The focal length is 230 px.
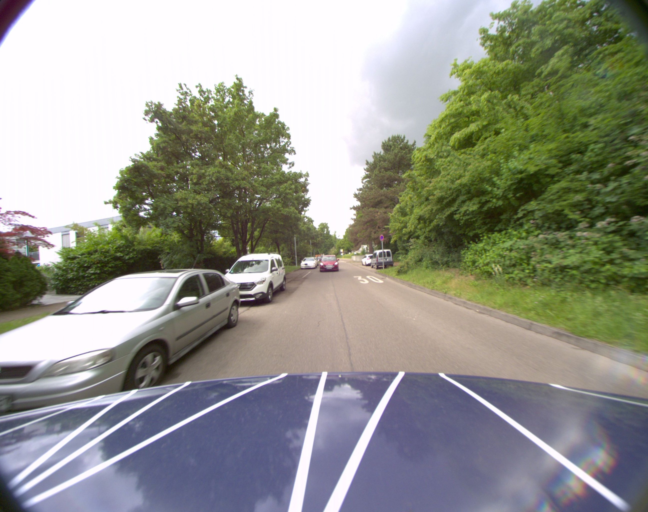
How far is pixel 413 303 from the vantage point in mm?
7582

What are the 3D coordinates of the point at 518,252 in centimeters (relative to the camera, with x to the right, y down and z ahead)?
(498, -16, 585)

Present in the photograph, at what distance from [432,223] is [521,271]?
511 centimetres

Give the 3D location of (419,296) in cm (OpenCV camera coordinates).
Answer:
(365, 146, 877)

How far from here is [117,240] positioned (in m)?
12.7

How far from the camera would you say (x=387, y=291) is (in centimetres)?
1009

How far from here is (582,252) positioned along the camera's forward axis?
484 centimetres

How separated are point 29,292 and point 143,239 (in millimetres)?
6195

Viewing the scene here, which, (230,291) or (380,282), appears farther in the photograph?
(380,282)

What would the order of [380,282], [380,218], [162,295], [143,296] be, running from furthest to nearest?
[380,218] → [380,282] → [162,295] → [143,296]

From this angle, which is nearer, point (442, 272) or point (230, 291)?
point (230, 291)

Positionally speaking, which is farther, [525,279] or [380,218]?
[380,218]

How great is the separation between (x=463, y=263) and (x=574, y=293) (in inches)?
185

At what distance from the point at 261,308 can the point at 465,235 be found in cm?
925

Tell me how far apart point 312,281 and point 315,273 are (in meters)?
6.68

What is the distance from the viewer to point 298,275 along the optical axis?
20.0 m

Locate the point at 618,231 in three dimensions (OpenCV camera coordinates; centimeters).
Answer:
(627, -57, 487)

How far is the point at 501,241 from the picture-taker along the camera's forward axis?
715cm

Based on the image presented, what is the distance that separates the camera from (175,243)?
53.5 ft

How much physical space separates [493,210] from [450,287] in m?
2.94

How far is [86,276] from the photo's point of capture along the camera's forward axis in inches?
424

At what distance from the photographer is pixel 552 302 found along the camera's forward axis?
191 inches

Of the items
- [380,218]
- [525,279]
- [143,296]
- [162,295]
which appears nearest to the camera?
[143,296]
